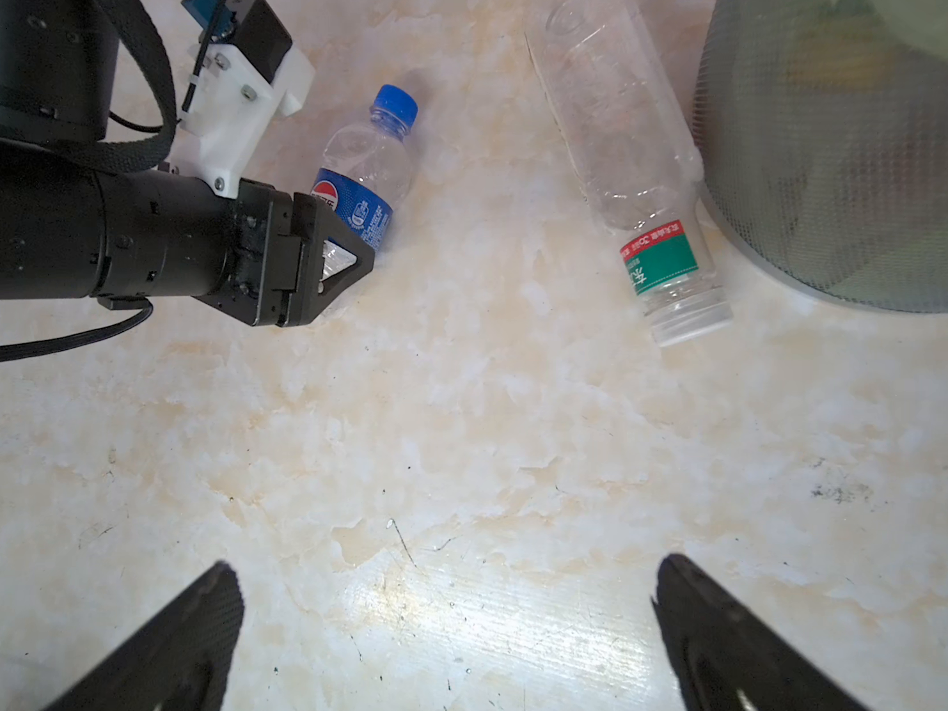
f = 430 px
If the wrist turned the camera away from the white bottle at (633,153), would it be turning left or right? left
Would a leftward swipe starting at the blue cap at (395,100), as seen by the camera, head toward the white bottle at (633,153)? no
